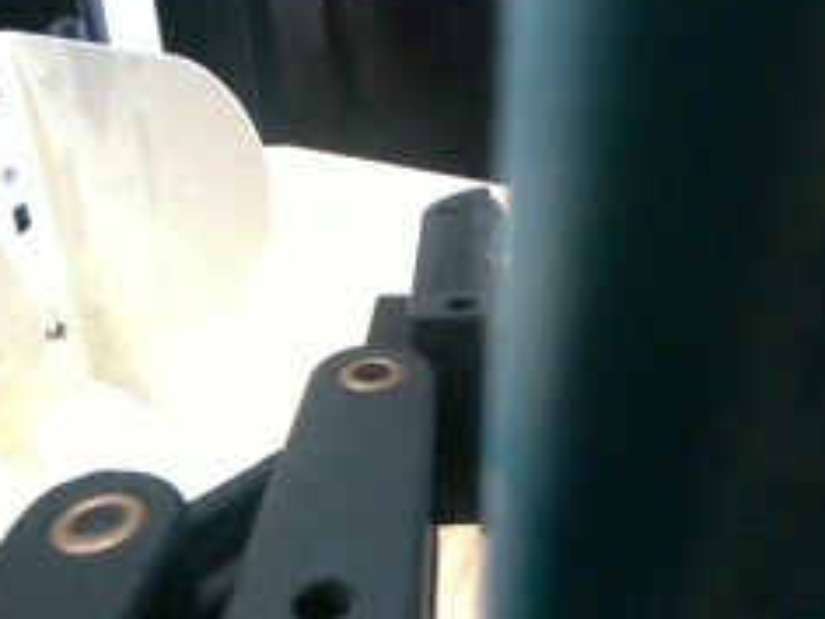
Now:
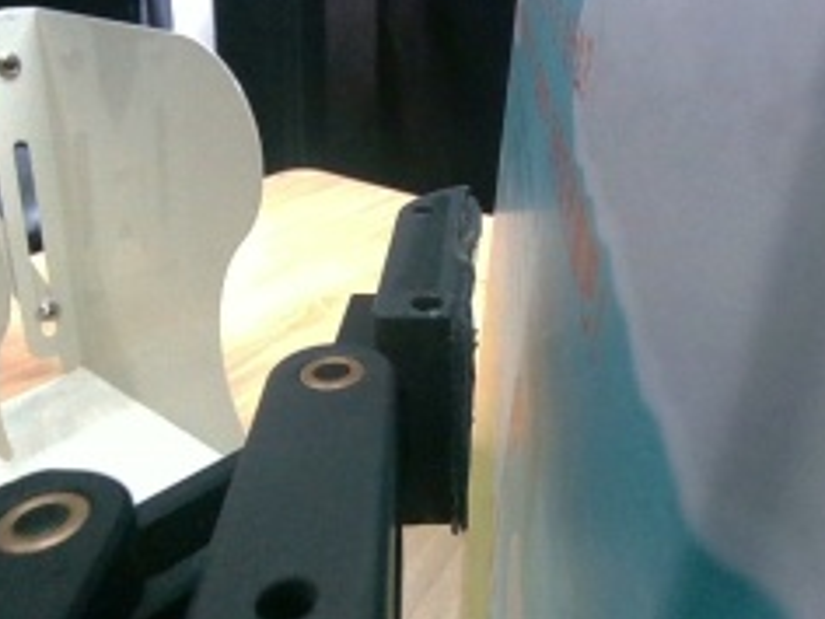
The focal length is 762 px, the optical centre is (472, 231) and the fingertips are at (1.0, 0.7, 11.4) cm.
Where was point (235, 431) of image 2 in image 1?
[259, 432]
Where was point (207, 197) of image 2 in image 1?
[210, 207]
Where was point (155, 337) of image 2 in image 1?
[165, 343]
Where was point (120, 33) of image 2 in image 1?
[97, 52]
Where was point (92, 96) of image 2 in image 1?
[75, 115]
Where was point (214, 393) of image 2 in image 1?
[233, 392]
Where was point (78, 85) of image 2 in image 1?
[59, 105]
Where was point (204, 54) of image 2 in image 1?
[190, 70]
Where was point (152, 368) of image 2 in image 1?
[163, 373]
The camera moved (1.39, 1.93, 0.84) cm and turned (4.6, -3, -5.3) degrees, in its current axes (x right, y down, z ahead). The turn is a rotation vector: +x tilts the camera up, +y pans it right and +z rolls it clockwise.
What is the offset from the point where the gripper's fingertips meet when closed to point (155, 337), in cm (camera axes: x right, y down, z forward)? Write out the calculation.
In image 1: (165, 343)
Lens distortion: small
Without the rotation = (165, 343) rotated by (-4.6, 3, 5.3) degrees = (195, 376)
Disparity in x = 195 - 155 = 40 px
Pixels from centre = 195 - 472 = -277 px
Depth = (focal length · move right - pixels from centre · move ahead) / disparity = (762 · 1.39 - (-277) · 0.84) / 40 = (1059.18 - (-232.68)) / 40 = 1291.86 / 40 = 32.3 cm
Right of the camera = (x - centre x) · depth / focal length = (155 - 472) · 32.3 / 762 = -13.4 cm
Down from the camera = (y - centre y) · depth / focal length = (337 - 231) · 32.3 / 762 = 4.5 cm
From the fingertips = (right, down, depth) - fingertips = (-13.4, 4.5, 32.3) - (1.0, 0.7, 11.4) = (-14.4, 3.8, 20.9) cm
Between the fingers? no
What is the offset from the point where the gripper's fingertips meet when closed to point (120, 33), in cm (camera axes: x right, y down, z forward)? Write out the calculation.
In image 1: (97, 52)
Lens distortion: small
Without the rotation = (97, 52) rotated by (-4.6, 3, 5.3) degrees = (166, 88)
Disparity in y = 88 - 33 = 55 px
Pixels from centre = 88 - 231 = -143 px
Depth = (focal length · move down - pixels from centre · move ahead) / disparity = (762 · 1.93 - (-143) · 0.84) / 55 = (1470.66 - (-120.12)) / 55 = 1590.78 / 55 = 28.9 cm
Right of the camera = (x - centre x) · depth / focal length = (120 - 472) · 28.9 / 762 = -13.4 cm
Down from the camera = (y - centre y) · depth / focal length = (33 - 231) · 28.9 / 762 = -7.5 cm
From the fingertips = (right, down, depth) - fingertips = (-13.4, -7.5, 28.9) - (1.0, 0.7, 11.4) = (-14.4, -8.2, 17.5) cm
Between the fingers? no
